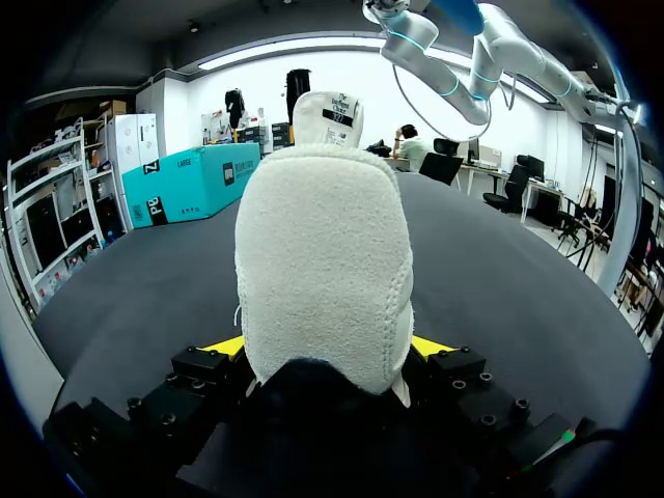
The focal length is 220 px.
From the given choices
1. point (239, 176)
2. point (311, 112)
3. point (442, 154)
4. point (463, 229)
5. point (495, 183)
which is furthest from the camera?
point (495, 183)

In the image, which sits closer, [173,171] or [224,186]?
[173,171]

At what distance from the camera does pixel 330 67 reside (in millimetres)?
2329

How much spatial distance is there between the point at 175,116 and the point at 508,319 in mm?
4068

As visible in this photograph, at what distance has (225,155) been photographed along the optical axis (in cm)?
45.7

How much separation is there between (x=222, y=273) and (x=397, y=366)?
0.701 feet

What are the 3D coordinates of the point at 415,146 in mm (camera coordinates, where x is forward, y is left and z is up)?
(2048, -931, 1170)

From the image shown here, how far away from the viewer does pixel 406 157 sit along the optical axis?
2226mm

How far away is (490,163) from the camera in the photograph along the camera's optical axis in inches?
109.58

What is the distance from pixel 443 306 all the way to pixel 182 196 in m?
0.50

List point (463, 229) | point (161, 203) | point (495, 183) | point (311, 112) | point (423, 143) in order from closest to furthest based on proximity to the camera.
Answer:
1. point (311, 112)
2. point (463, 229)
3. point (161, 203)
4. point (423, 143)
5. point (495, 183)

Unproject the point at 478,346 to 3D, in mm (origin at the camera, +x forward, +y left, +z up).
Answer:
(123, -109, -67)

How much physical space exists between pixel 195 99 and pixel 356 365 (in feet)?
13.91

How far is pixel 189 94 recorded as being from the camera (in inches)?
94.51

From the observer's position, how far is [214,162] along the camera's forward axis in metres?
0.41

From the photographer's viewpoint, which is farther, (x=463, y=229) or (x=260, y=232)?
(x=463, y=229)

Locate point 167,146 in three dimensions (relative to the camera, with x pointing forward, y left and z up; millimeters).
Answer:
(2339, 2458, 1632)

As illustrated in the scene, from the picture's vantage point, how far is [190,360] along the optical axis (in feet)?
0.20

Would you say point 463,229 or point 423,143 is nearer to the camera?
point 463,229

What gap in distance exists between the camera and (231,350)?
3.14 inches

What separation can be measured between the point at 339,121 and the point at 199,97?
406.2 centimetres

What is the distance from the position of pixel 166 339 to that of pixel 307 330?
6.16 inches

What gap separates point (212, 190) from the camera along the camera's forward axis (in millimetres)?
414
